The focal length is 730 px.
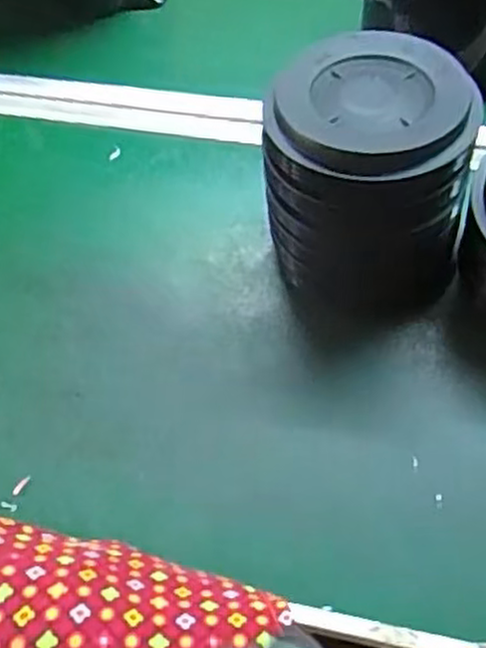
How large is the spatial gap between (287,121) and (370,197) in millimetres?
62

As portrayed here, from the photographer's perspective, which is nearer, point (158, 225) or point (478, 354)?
point (478, 354)

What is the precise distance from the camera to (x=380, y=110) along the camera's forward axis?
0.409 m

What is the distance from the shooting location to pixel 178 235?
527 millimetres

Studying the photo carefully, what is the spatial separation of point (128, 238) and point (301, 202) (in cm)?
15.2

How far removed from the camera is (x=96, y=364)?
47.6cm

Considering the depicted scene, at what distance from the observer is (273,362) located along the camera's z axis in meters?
0.468

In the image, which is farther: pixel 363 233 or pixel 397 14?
pixel 397 14

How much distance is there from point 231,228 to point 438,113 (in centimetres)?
17.6

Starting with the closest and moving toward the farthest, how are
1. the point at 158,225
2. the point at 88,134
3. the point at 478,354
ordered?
the point at 478,354
the point at 158,225
the point at 88,134

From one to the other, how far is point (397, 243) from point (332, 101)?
91 mm

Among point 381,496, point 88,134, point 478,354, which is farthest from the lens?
point 88,134

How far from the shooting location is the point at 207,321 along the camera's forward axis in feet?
1.601

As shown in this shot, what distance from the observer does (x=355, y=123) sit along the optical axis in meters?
0.406

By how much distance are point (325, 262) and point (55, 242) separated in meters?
0.200

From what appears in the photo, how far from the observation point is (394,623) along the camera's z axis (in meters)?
0.385

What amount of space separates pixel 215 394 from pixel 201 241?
0.401 ft

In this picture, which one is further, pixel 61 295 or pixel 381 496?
pixel 61 295

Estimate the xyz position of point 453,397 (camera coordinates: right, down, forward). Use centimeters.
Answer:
(13.1, 4.6, 45.5)

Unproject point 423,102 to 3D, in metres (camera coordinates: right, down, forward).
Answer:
(0.102, -0.125, 0.411)

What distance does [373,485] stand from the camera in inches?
16.71

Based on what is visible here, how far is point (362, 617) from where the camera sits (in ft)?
1.273

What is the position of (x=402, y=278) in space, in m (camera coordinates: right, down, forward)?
(0.101, -0.029, 0.461)
